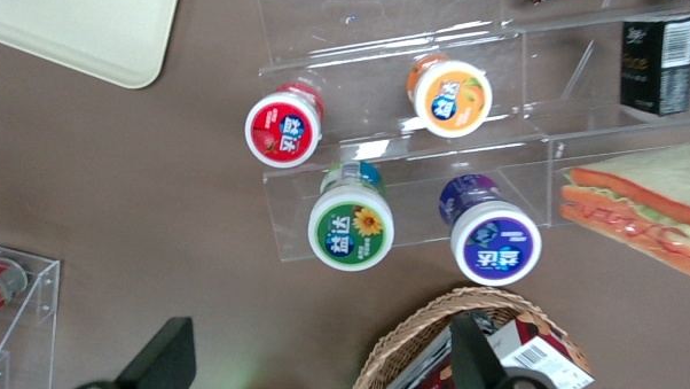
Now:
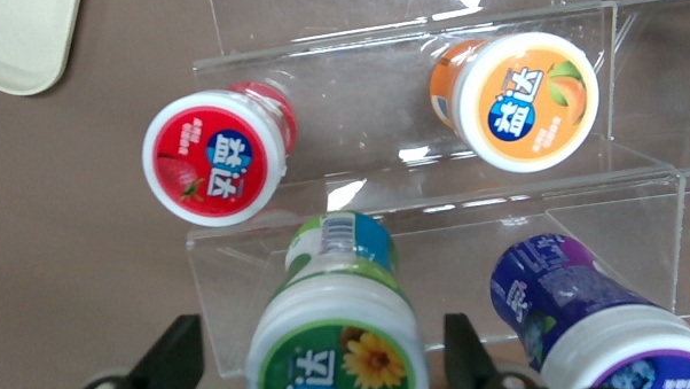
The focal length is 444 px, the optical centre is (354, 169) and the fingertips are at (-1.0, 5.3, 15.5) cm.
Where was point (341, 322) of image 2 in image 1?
[352, 203]
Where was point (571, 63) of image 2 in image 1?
[475, 78]
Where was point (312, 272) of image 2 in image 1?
[338, 184]
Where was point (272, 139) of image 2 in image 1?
[314, 119]
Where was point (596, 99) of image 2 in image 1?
[490, 97]
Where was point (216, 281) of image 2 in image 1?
[279, 202]
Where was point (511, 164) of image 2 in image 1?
[445, 133]
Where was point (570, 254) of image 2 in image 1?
[479, 182]
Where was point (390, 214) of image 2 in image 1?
[380, 162]
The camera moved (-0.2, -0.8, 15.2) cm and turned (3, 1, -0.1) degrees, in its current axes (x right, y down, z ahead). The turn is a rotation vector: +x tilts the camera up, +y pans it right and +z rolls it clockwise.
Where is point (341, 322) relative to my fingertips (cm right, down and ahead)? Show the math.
Match in image 1: (352, 203)
Lens distortion: small
Corrected for the turn = (352, 203) rotated by (-3, -1, 0.1) degrees = (344, 227)
Parallax in y = 227 - 322 = -95 px
Pixels from centre = 227 - 169 = 58 px
Depth = (focal length * move down - pixels from centre * move ahead) / parallax = (444 * (-0.8) - 58 * 15.2) / (-95) = (-355.2 - 881.6) / (-95) = -1236.8 / (-95) = 13.0 cm
Right of the camera = (x - centre x) * depth / focal length = (341 - 354) * 13.0 / 444 = -0.4 cm
Down from the camera = (y - centre y) * depth / focal length = (322 - 169) * 13.0 / 444 = 4.5 cm
Offset = (right, down, depth) - fingertips = (-0.4, 4.5, 13.0) - (-1.0, 5.3, 15.5) = (0.6, -0.8, -2.5) cm
Between the fingers? maybe
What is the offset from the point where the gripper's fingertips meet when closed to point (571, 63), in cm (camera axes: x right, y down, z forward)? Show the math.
Match in image 1: (475, 78)
Lens distortion: small
Corrected for the turn = (475, 78) rotated by (-3, -1, 0.1) degrees = (466, 103)
Parallax in x = 466 - 571 = -105 px
Pixels from centre = 466 - 354 = 112 px
Depth = (focal length * move right - pixels from centre * move ahead) / parallax = (444 * (-0.2) - 112 * 15.2) / (-105) = (-88.8 - 1702.4) / (-105) = -1791.2 / (-105) = 17.1 cm
Right of the camera = (x - centre x) * depth / focal length = (571 - 354) * 17.1 / 444 = 8.4 cm
Down from the camera = (y - centre y) * depth / focal length = (63 - 169) * 17.1 / 444 = -4.1 cm
Offset = (right, down, depth) - fingertips = (8.4, -4.1, 17.1) - (-1.0, 5.3, 15.5) = (9.4, -9.4, 1.6) cm
Between the fingers? no
